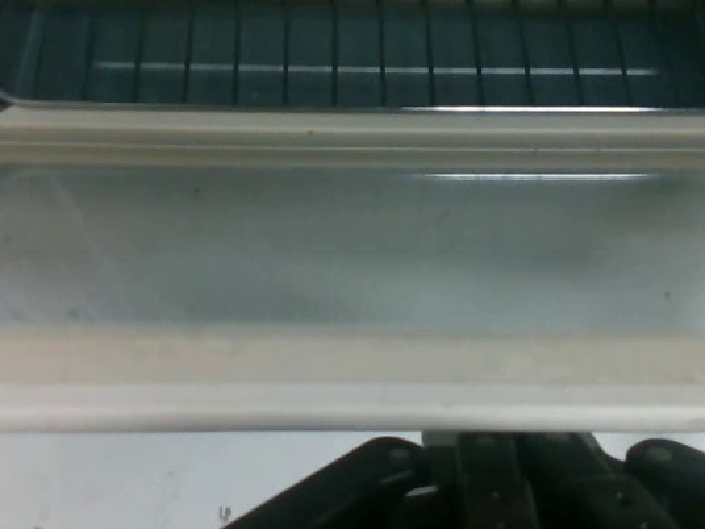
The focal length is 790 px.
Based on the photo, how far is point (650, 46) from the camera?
1.390ft

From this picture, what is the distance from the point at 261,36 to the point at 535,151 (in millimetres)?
158

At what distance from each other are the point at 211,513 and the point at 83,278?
0.131 m

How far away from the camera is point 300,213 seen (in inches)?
15.68

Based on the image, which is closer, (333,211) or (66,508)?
(66,508)

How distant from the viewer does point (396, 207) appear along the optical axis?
40.0 centimetres

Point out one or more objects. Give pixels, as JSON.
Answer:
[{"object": "wire rack", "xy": [355, 33]}, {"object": "door glass", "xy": [355, 244]}]

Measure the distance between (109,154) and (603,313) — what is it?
24.9 cm

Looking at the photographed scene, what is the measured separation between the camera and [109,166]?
1.316ft

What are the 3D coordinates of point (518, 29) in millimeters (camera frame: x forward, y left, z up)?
(429, -89, 126)

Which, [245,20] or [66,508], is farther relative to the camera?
[245,20]

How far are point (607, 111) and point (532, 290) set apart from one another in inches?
3.47

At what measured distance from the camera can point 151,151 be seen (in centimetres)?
38.6

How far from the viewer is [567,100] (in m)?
0.409

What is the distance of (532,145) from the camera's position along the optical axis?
378 mm

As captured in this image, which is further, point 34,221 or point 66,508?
point 34,221

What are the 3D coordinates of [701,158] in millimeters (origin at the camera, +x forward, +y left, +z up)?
(386, -168, 51)

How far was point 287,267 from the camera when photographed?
38.5 centimetres
